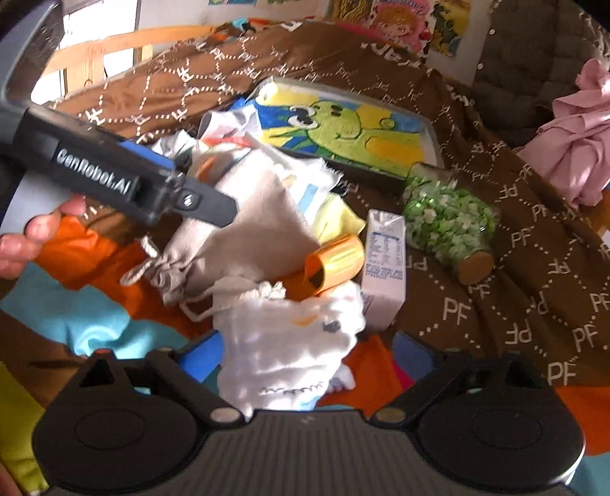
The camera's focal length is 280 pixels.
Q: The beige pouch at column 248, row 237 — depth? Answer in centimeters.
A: 23.4 cm
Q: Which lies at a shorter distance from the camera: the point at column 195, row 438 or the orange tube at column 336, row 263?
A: The point at column 195, row 438
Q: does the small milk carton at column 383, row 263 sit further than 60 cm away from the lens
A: No
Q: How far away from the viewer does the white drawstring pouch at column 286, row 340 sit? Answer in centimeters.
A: 16.0 cm
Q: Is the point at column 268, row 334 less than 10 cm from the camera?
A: No
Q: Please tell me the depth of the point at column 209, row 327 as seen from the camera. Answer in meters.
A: 0.209 m
